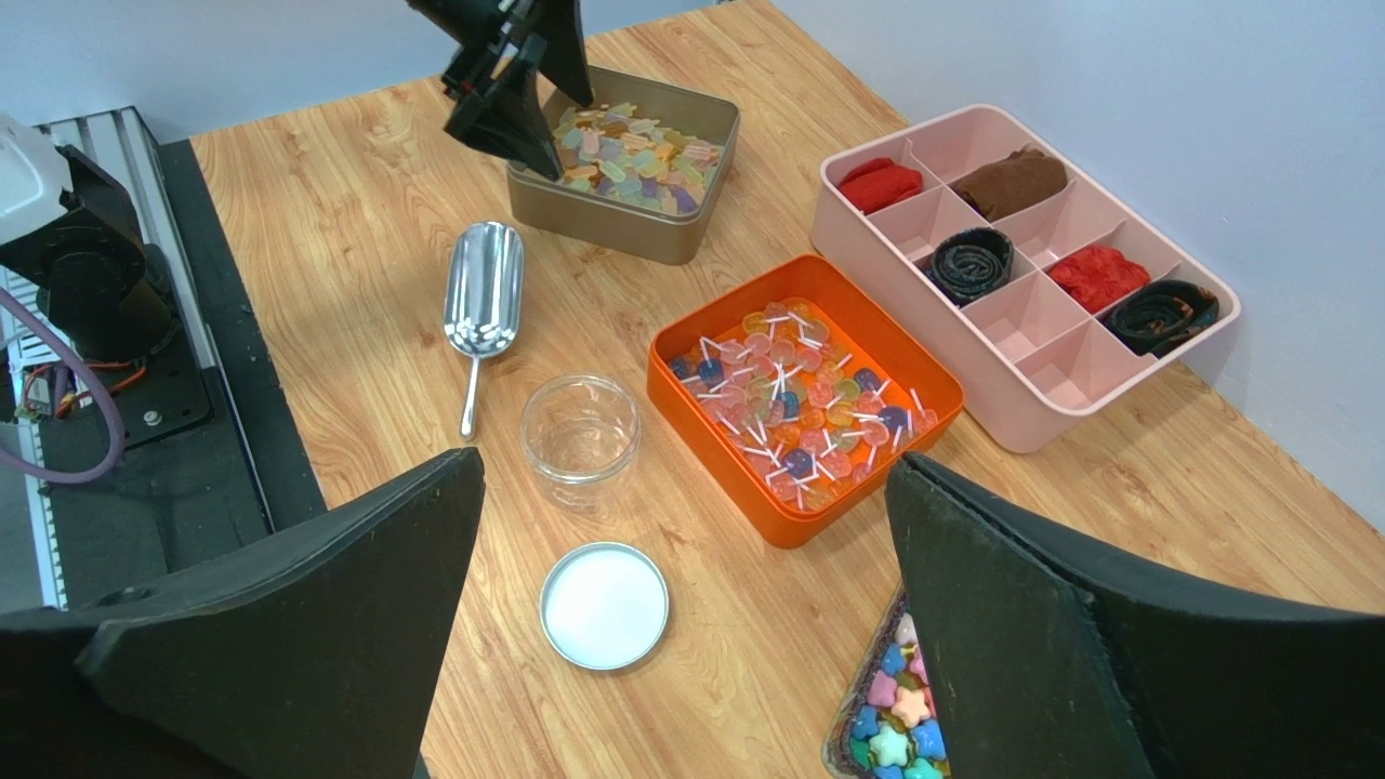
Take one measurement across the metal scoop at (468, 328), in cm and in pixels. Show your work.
Physical size: about 5.5 cm
Endpoints: (443, 326), (515, 334)
Size in pixels = sqrt((515 - 443)^2 + (334 - 326)^2) = 72 px
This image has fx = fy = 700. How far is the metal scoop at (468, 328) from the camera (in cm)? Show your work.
Depth = focal length * physical size / size in pixels = 700 * 5.5 / 72 = 53.5 cm
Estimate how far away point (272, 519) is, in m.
0.497
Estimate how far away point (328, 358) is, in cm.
56.3
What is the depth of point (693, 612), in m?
0.478
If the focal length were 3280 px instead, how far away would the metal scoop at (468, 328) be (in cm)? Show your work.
Depth = focal length * physical size / size in pixels = 3280 * 5.5 / 72 = 250.6 cm
